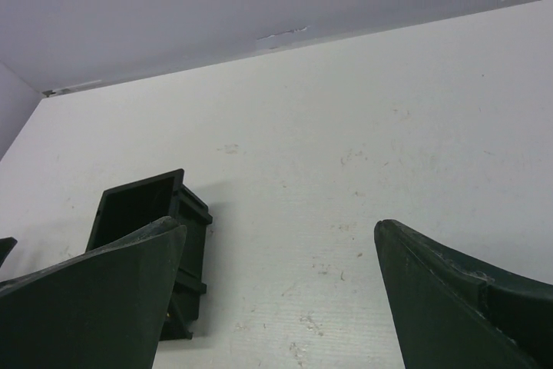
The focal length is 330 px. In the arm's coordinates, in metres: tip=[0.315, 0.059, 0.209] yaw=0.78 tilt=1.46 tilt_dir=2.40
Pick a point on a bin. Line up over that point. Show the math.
Bin: at (137, 206)
Going straight down, the gripper lands at: (358, 317)
Error right in the image ≈ -0.263 m
Error up in the image ≈ 0.146 m
Image right, in the arm's axes = (cos(yaw), sin(yaw)) = (cos(0.78), sin(0.78)) = (0.711, 0.703)
Image up, in the arm's axes = (-sin(yaw), cos(yaw)) = (-0.703, 0.711)
Move = error right * image right + error up * image up = -0.263 * (0.711, 0.703) + 0.146 * (-0.703, 0.711) = (-0.290, -0.081) m
Goal = tip + move = (0.315, 0.059) + (-0.290, -0.081) = (0.025, -0.022) m
Length of the move = sqrt((-0.290)^2 + (-0.081)^2) = 0.301 m
Lined up before the move (within 0.02 m)? 0.301 >= 0.02, so no
